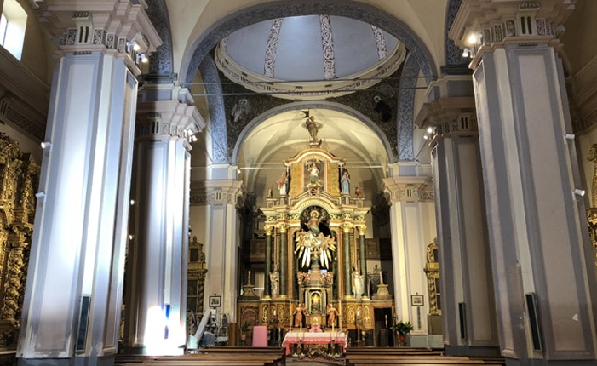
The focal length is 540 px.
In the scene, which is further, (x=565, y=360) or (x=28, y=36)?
(x=28, y=36)

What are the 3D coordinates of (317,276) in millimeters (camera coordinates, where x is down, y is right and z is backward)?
(3221, 647, -18658)

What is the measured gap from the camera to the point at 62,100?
6203mm

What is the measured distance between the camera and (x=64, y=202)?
5879 millimetres

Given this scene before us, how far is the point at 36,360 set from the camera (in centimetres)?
540

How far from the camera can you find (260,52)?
58.4 ft

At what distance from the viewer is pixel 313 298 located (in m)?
18.6

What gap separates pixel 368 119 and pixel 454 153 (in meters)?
8.14

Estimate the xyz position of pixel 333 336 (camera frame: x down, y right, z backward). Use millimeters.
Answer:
(4153, 944, -14596)

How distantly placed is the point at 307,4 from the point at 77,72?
232 inches

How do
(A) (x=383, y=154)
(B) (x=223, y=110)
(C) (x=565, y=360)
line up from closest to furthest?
(C) (x=565, y=360) → (B) (x=223, y=110) → (A) (x=383, y=154)

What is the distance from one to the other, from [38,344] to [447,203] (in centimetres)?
659

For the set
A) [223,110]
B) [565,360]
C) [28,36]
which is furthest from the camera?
[223,110]

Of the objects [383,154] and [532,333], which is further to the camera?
[383,154]

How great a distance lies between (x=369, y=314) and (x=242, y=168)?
6967 mm

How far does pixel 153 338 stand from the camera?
28.4 feet

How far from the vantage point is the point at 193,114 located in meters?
10.0

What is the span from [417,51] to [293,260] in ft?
34.7

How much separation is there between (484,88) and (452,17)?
370cm

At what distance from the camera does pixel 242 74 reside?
1713 cm

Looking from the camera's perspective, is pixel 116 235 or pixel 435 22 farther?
pixel 435 22

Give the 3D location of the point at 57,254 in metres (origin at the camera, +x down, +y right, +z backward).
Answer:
(0.76, -2.54, -5.71)

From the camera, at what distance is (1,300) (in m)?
8.51
